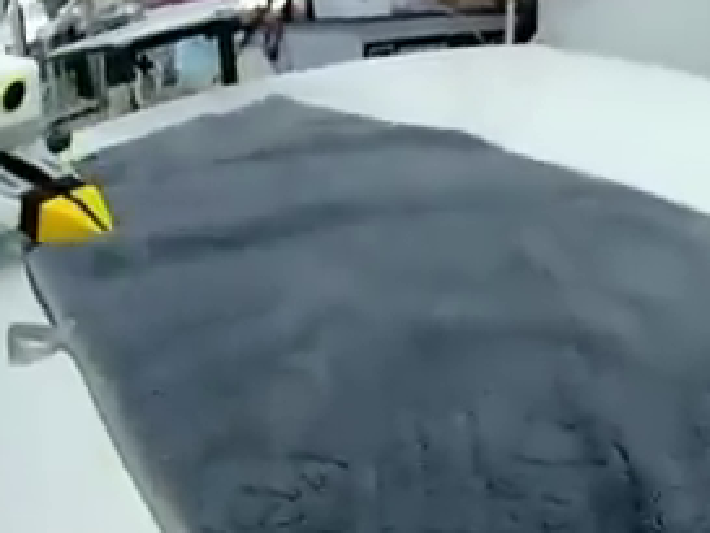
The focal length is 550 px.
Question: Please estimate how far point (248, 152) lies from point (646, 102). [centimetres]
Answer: ~51.2 cm

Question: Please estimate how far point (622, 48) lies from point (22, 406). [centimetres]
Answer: ~295.7 cm

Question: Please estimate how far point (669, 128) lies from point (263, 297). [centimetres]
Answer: ~48.0 cm

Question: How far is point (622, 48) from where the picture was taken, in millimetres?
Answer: ~2452 mm

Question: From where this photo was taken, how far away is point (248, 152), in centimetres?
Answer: ~45.0 cm

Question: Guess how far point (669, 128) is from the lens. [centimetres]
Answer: ~50.4 cm

